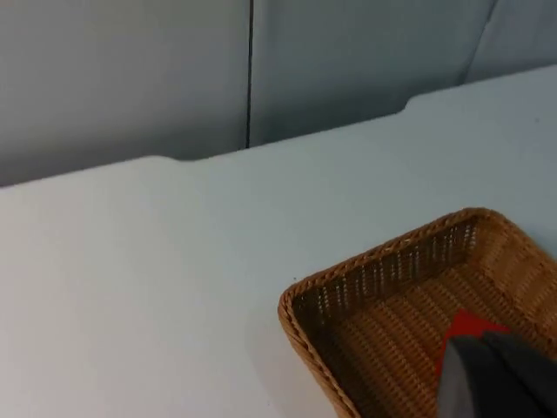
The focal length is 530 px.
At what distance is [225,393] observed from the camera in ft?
1.66

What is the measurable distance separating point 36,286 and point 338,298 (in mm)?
320

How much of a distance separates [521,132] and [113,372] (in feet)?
2.19

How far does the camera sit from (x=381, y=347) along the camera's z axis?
0.55 meters

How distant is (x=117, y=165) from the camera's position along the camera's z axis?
710 millimetres

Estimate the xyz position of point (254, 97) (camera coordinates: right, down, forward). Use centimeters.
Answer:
(-4.0, -17.6, 77.3)

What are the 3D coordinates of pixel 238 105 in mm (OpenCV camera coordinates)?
(-63, -163, 771)

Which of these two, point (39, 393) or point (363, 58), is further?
point (363, 58)

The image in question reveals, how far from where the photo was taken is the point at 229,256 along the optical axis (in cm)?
61.8

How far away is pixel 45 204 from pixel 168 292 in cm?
20.4

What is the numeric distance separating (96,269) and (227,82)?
1.020 feet

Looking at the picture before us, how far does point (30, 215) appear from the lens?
2.098 ft

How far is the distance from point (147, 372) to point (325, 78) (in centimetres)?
49.7

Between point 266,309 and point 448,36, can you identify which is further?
point 448,36

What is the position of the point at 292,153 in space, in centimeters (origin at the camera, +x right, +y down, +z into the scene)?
(1.6, -9.2, 75.4)

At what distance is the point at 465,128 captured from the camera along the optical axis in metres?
0.82

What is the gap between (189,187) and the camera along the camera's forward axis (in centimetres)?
69.1

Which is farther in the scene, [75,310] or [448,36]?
[448,36]

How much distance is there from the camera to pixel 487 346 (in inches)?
4.28

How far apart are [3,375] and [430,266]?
1.471 feet

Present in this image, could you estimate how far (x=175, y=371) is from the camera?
51.8 centimetres
